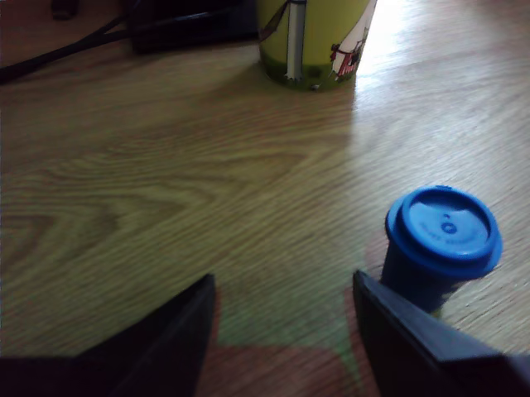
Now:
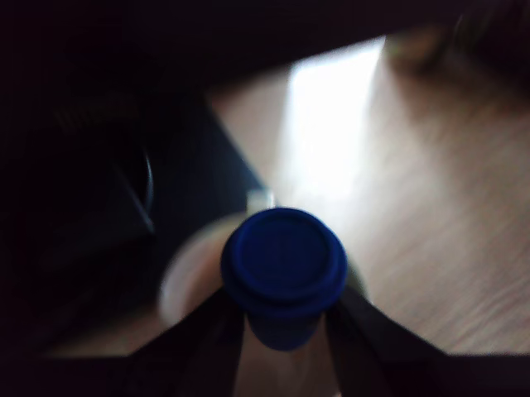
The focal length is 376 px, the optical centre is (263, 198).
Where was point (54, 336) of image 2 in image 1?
[169, 41]
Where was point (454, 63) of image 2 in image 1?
out of view
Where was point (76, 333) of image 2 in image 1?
[183, 45]
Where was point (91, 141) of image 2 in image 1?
out of view
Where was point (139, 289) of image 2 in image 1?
[226, 31]
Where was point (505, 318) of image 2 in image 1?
[508, 68]
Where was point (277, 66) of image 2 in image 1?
out of view
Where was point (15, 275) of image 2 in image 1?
[147, 13]
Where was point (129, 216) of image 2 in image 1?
out of view
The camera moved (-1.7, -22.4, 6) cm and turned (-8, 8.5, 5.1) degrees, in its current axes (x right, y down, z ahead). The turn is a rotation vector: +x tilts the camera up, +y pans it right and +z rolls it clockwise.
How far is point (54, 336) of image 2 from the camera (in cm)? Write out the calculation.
Match in image 1: (169, 41)
Lens distortion: small
With the camera's turn undone = (169, 41) rotated by (8, -8.5, -5.1) degrees = (79, -23)
Disparity in y = -23 - 336 = -359 px
Pixels from centre = -23 - 198 = -221 px
Depth = (focal length * move down - pixels from centre * move ahead) / disparity = (376 * (-22.4) - (-221) * 6) / (-359) = (-8422.4 - (-1326)) / (-359) = -7096.4 / (-359) = 19.8 cm
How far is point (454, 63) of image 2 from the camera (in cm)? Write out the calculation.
Match in image 1: out of view, so can't triangulate
Depth ~ 39.8 cm
